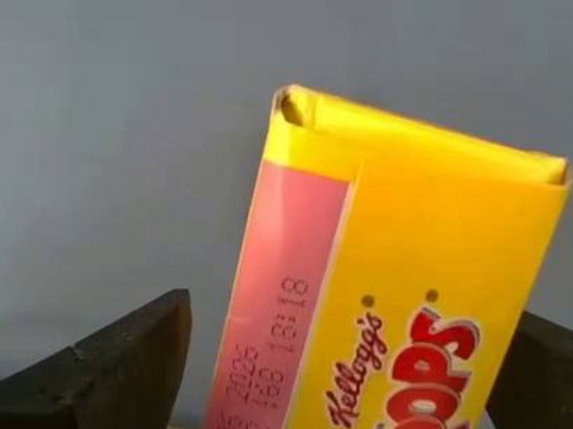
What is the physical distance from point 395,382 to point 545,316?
171 millimetres

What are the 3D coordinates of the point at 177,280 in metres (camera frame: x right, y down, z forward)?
(-0.048, 0.029, 0.198)

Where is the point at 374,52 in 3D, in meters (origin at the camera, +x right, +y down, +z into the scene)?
(0.034, -0.063, 0.178)

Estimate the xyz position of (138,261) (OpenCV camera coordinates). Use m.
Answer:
(-0.065, 0.020, 0.196)

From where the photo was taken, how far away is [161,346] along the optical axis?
0.279ft

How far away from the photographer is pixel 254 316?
6.6 cm

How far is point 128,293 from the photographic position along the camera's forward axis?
0.653ft

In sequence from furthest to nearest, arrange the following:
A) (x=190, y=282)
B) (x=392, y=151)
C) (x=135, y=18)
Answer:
(x=190, y=282) > (x=135, y=18) > (x=392, y=151)

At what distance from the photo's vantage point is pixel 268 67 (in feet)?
0.59

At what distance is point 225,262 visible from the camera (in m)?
0.20

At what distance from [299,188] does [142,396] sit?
4.8 cm

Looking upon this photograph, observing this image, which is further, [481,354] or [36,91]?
[36,91]

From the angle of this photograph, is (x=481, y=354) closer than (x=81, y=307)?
Yes

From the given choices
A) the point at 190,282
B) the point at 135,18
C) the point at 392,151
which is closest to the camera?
the point at 392,151

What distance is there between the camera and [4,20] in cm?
17.4

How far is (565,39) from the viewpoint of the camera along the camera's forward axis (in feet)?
0.58

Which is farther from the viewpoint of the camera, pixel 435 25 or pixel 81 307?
pixel 81 307

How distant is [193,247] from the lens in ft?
0.64

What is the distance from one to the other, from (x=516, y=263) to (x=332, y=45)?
13.5cm

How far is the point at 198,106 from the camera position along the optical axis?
182mm

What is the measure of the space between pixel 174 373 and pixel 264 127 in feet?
0.38

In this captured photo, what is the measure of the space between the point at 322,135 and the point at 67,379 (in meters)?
0.05

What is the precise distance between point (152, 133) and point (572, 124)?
0.561 feet
